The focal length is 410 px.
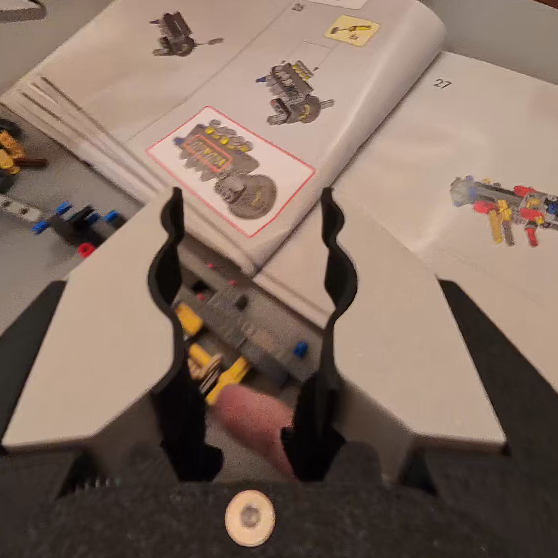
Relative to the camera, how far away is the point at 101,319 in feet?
0.270

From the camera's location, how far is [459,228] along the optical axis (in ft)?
0.691

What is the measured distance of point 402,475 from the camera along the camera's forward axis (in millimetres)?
71

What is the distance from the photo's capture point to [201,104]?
260 mm

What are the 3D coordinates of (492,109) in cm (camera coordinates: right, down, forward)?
(12.1, -9.8, 23.2)

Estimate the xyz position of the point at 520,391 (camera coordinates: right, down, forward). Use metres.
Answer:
(0.040, 0.018, 0.073)

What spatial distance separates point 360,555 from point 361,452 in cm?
1.4

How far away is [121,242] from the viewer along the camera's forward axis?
0.102 m

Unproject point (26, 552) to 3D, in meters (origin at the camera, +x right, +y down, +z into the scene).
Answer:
(-0.029, 0.031, 0.049)

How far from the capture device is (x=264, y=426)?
188 mm

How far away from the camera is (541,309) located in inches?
7.60

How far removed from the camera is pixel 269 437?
7.35 inches

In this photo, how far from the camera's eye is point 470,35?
0.261 metres
